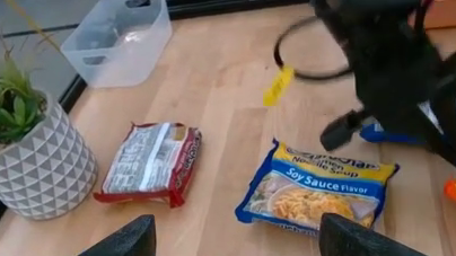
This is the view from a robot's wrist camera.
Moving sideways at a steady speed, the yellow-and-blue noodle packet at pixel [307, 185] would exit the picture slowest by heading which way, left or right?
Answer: left
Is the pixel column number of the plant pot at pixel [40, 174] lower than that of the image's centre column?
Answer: yes
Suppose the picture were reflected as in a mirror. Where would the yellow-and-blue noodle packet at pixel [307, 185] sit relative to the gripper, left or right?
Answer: left
